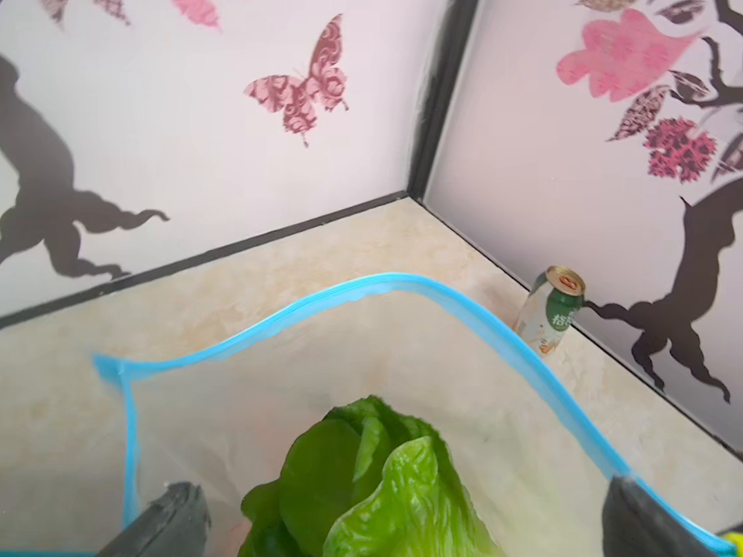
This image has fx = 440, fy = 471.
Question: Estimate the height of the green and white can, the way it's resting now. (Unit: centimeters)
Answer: 11.5 centimetres

